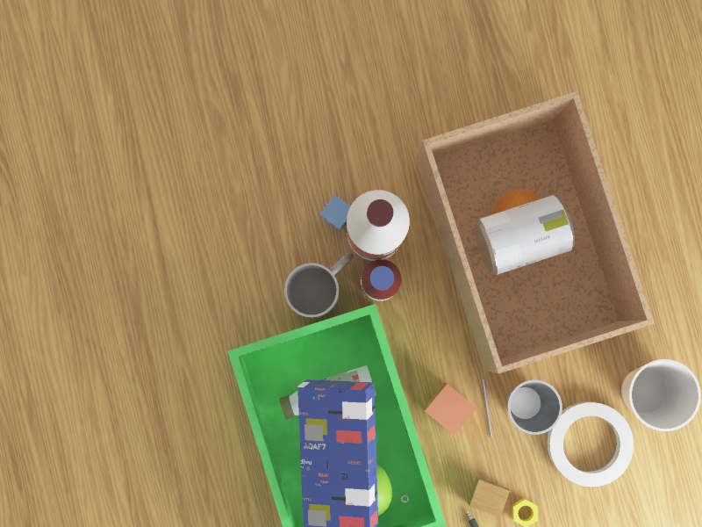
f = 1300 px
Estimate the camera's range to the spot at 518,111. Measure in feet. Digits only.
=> 5.3
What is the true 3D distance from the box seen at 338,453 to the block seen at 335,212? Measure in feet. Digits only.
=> 1.1
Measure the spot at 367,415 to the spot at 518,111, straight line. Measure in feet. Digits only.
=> 1.4
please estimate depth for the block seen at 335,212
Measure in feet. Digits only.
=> 5.7
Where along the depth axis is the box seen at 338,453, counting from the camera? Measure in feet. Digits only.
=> 5.3
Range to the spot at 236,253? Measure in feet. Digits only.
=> 5.8
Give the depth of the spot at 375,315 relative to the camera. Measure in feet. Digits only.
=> 5.5
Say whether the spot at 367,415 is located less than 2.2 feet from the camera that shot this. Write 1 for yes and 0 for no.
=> 0
